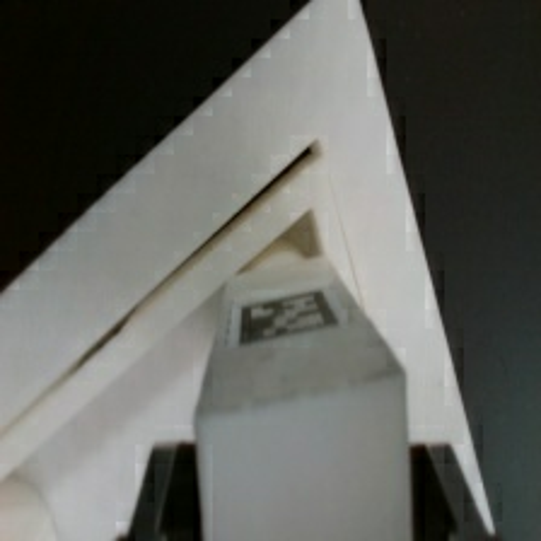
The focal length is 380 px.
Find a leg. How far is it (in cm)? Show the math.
Pixel: (295, 399)
Opposite edges: (199, 399), (404, 399)
Size in pixels = 404 - 199 = 205 px
Real size ≈ 3.2 cm
Distance = focal length · real size / size in pixels = 380 · 3.2 / 205 = 5.9 cm
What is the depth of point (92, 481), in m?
0.146
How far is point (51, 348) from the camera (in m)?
0.114
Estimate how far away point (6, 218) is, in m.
0.138
